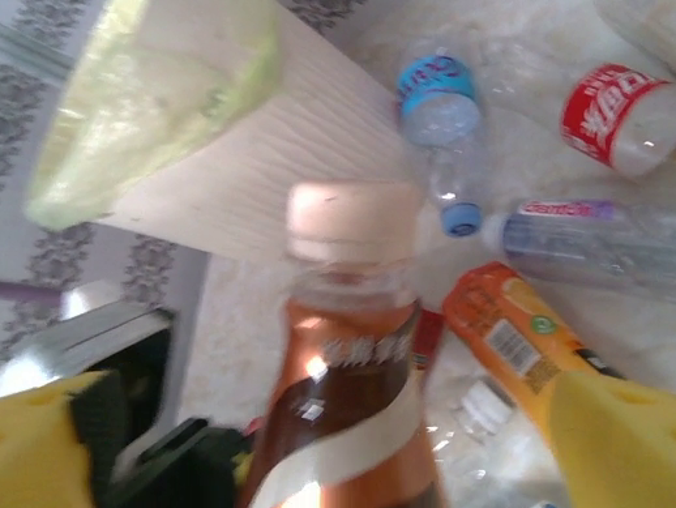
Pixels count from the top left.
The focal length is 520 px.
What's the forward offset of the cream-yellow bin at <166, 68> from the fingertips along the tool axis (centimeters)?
26.4 centimetres
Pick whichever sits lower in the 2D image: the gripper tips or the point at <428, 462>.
the point at <428, 462>
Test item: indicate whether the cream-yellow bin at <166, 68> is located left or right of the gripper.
left
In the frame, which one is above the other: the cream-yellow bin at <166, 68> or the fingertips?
the cream-yellow bin at <166, 68>
